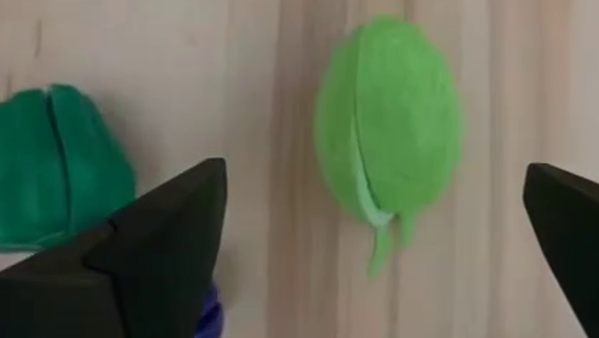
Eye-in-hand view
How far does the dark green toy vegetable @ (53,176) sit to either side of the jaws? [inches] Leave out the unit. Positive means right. -3.7
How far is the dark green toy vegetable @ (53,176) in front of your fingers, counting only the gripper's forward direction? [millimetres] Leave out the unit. 25
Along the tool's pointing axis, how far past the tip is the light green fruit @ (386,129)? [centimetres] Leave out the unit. 3.3
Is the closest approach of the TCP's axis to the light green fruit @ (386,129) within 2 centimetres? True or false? true
